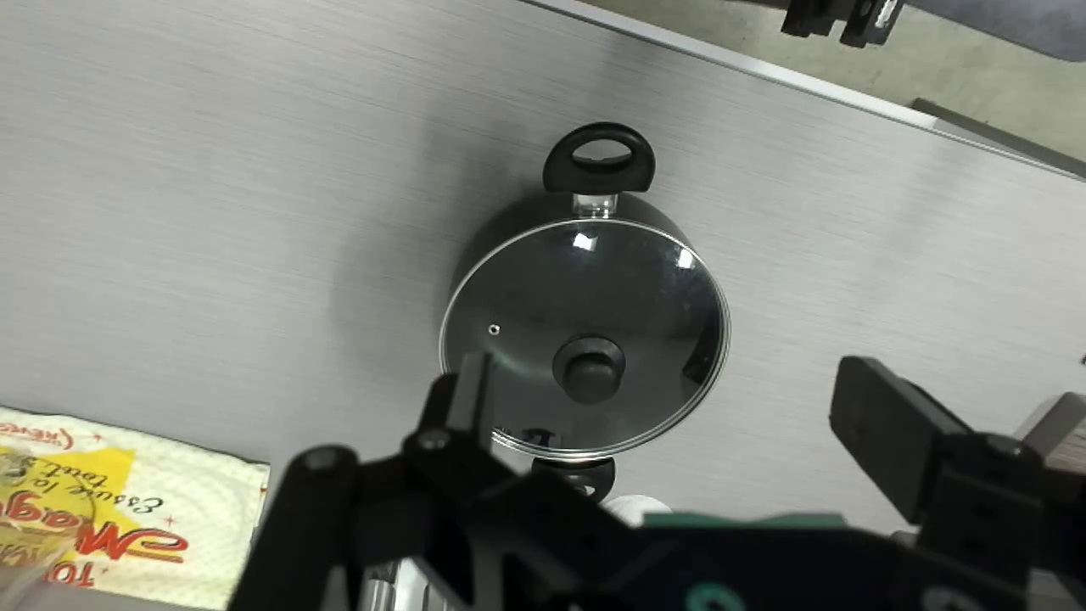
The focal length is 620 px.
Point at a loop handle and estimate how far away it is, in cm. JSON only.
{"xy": [569, 177], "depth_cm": 46.9}
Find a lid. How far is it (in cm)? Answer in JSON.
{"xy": [585, 311], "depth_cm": 52.0}
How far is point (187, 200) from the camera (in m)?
0.57
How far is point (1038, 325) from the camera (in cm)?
67.8
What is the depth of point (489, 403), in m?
0.14
